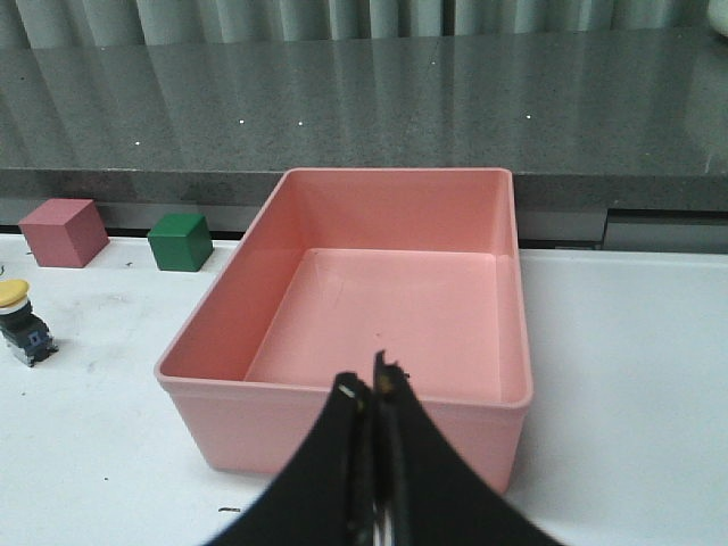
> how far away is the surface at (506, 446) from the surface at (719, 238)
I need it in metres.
roughly 0.413 metres
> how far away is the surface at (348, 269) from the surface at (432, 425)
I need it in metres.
roughly 0.532 metres
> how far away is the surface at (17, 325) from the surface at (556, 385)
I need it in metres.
roughly 0.477 metres
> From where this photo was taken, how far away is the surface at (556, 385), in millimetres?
roughly 468 millimetres
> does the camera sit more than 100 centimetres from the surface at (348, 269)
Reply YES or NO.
NO
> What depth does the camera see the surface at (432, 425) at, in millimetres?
roughly 90 millimetres
